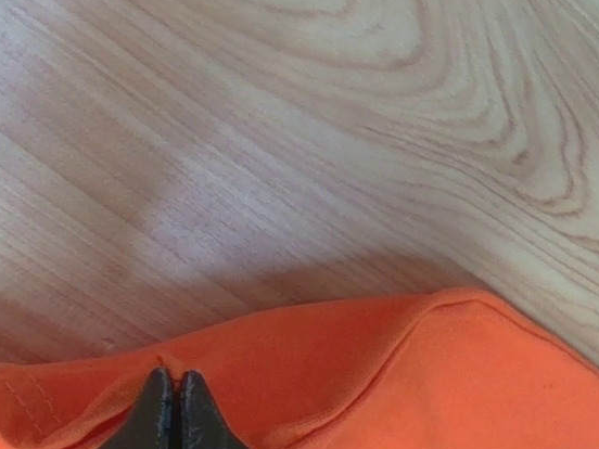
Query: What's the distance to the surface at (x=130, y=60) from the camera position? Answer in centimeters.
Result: 16.6 centimeters
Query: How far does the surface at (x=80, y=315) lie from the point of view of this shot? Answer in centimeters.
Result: 18.4 centimeters
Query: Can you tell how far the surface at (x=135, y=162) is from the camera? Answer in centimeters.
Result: 17.5 centimeters
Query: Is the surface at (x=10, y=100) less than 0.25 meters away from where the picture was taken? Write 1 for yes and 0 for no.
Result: 1
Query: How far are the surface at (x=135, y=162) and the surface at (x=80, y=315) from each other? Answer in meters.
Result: 0.045 meters
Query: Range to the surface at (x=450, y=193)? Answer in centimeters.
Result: 20.4 centimeters
